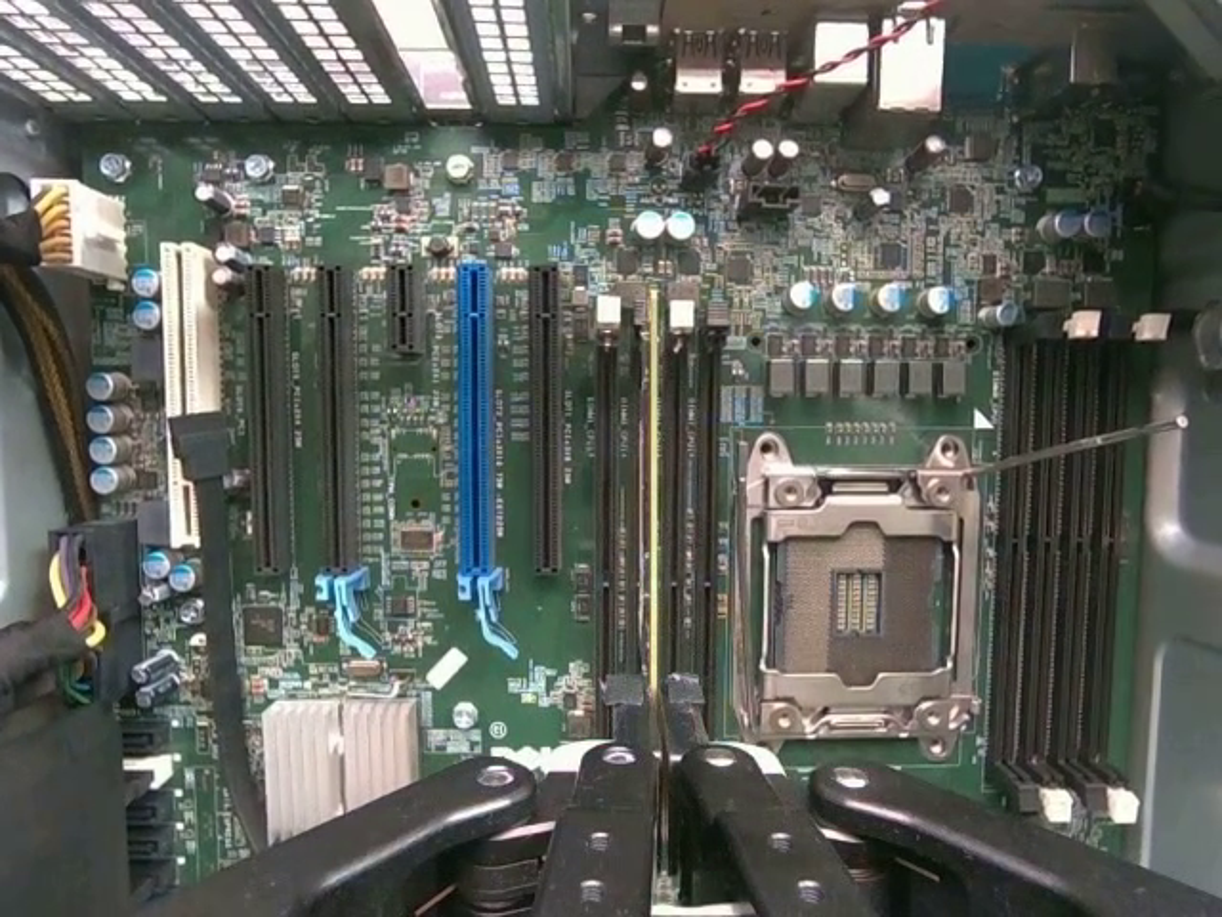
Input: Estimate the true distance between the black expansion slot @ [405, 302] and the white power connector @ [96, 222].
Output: 8.7cm
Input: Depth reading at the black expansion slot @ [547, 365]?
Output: 22.3cm
